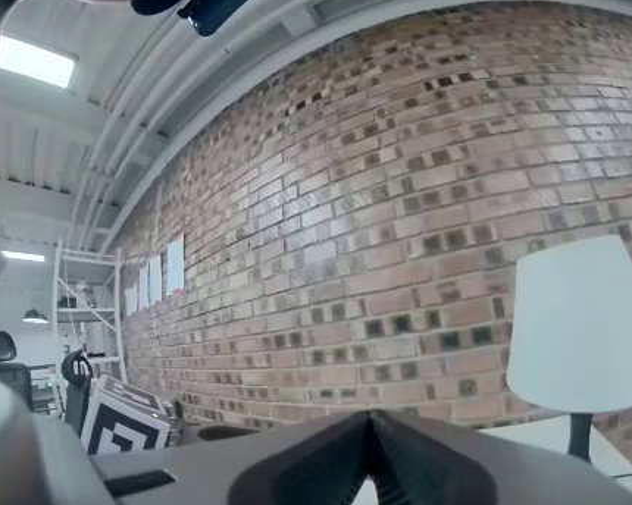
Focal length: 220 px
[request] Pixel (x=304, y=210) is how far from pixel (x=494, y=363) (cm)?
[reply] 67.2 cm
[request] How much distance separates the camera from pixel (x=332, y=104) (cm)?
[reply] 76.8 cm
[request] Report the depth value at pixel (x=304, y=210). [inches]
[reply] 28.2 in
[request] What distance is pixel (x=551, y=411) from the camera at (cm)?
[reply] 22.7 cm
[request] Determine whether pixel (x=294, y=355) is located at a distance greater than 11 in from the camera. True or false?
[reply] True
